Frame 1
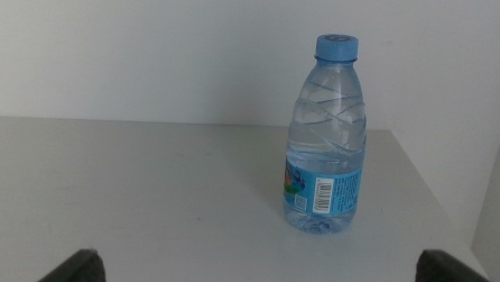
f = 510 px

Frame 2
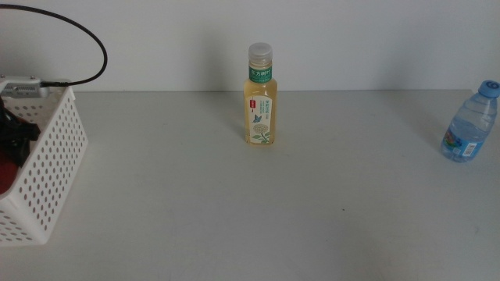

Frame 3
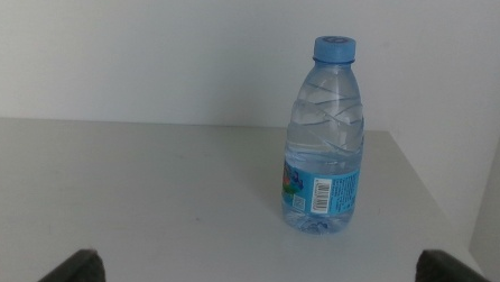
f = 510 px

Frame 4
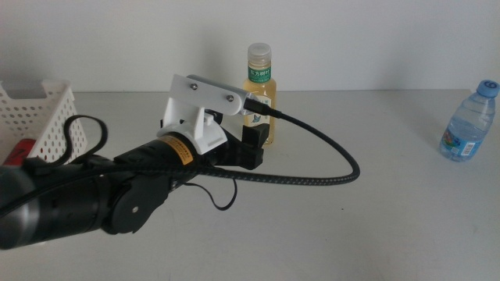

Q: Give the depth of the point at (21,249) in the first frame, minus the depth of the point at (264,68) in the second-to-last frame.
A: -226 mm.
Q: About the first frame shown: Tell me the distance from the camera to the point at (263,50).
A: 619 mm.
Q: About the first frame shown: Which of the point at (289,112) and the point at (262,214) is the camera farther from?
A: The point at (289,112).
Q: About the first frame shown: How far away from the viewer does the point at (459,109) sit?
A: 662 mm.
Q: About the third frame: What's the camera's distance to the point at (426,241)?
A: 455 mm.
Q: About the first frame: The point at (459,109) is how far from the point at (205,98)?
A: 325 mm.
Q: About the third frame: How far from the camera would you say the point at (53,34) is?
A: 601 mm.
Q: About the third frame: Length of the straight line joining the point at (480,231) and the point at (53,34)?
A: 621 mm.
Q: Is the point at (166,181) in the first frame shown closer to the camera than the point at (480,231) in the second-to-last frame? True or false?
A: True.
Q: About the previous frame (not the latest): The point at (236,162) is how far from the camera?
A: 577 mm.
